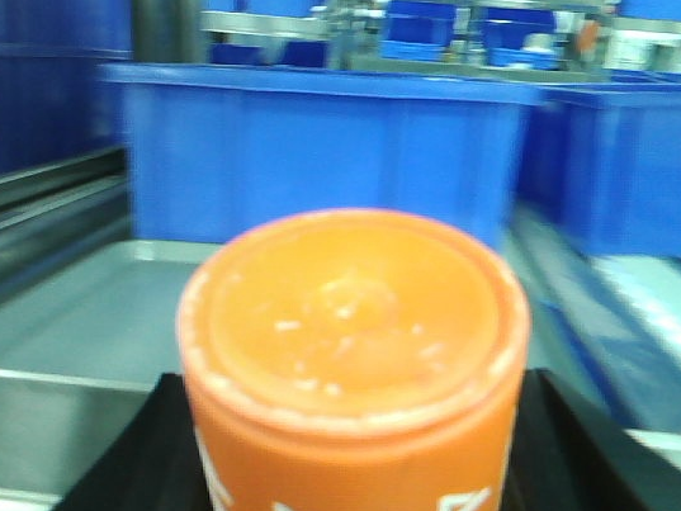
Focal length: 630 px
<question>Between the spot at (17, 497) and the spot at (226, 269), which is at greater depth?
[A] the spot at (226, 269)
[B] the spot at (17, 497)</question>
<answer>[B]</answer>
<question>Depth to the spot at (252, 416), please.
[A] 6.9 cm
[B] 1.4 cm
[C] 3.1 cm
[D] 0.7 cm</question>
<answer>[A]</answer>
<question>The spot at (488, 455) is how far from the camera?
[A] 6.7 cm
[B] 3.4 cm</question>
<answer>[A]</answer>
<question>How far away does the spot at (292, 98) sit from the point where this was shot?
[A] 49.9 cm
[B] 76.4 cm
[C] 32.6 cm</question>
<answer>[A]</answer>
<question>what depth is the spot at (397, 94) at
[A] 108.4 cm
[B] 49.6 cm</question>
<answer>[B]</answer>
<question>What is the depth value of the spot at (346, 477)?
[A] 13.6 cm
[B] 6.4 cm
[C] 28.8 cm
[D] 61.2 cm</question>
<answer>[B]</answer>
